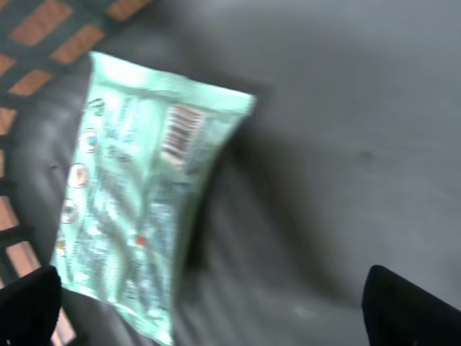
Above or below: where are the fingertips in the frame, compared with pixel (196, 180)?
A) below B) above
A) below
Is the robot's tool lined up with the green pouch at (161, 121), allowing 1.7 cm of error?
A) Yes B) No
B) No
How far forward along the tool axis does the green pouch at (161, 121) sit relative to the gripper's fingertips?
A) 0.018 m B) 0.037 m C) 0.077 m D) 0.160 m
C) 0.077 m
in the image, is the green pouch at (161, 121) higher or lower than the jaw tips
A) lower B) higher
B) higher
